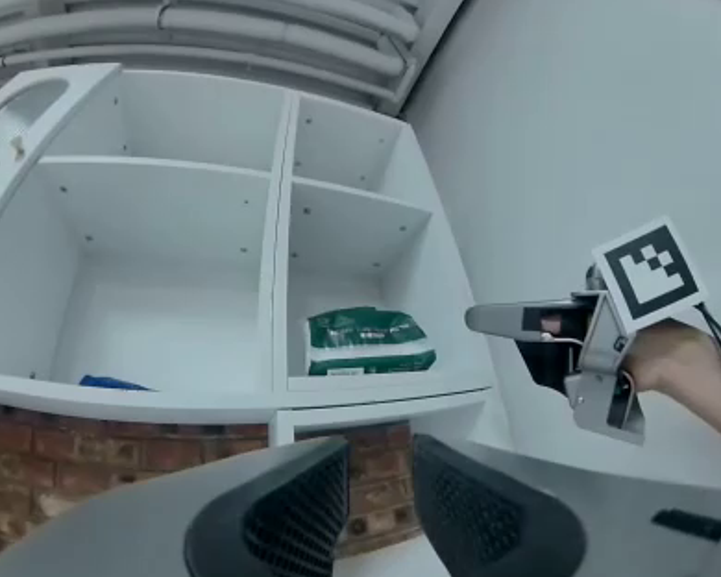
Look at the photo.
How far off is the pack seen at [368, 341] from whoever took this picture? 0.331m.
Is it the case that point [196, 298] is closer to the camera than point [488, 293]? Yes
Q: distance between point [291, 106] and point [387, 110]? Around 1.042m, point to point.
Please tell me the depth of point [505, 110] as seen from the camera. About 0.762m from the camera.
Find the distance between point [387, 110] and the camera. Maybe 1.345m.
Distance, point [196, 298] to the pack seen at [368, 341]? It's about 0.379m.
